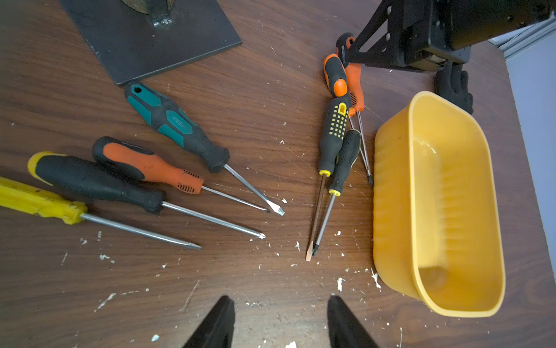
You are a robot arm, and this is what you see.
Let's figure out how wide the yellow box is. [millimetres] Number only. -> 176
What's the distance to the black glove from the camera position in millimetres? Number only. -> 369
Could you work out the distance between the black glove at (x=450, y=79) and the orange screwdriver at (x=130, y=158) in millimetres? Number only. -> 521
